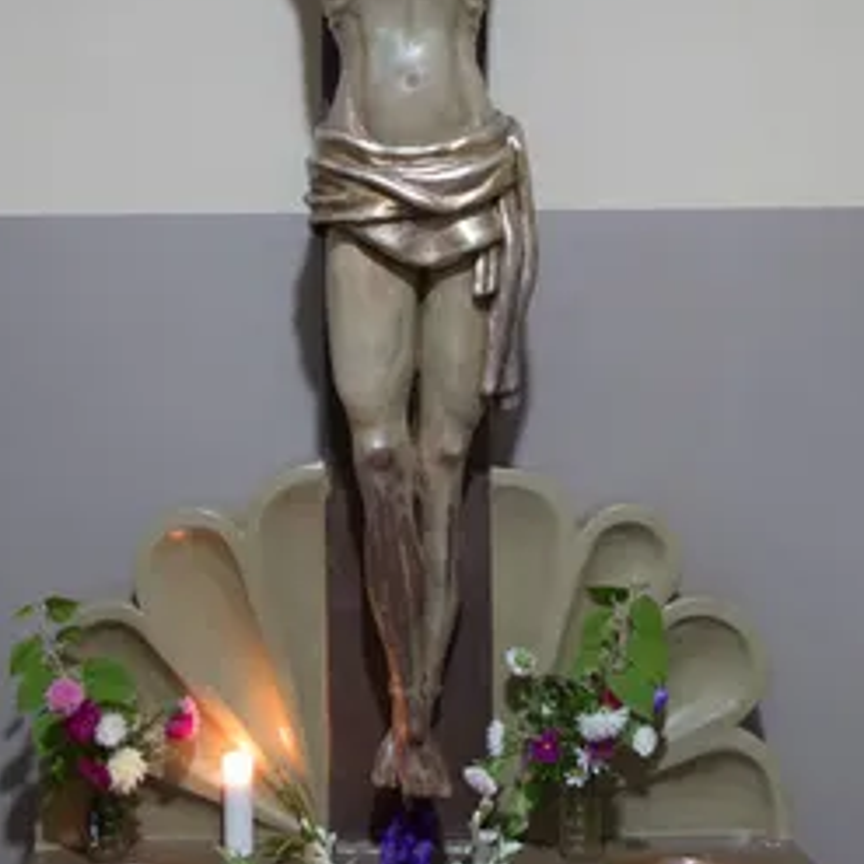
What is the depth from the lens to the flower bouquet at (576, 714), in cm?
222.1
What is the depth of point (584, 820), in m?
2.221
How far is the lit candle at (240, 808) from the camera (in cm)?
210.5
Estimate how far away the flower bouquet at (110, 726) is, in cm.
225.2
